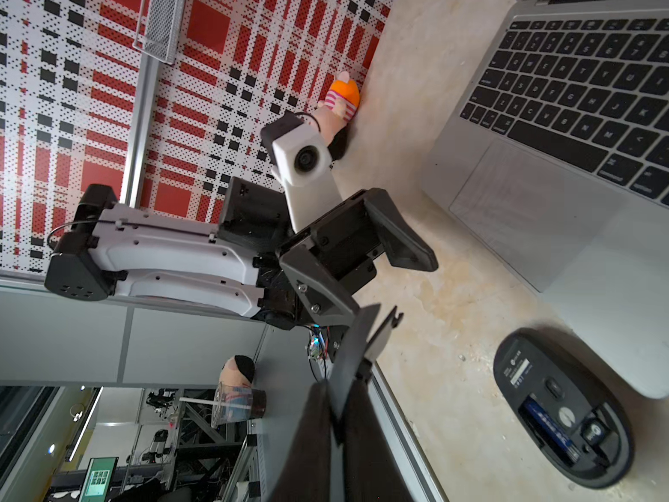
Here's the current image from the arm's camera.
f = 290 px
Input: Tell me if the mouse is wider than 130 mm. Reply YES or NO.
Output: NO
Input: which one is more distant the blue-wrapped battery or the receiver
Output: blue-wrapped battery
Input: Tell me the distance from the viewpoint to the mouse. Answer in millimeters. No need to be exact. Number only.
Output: 184
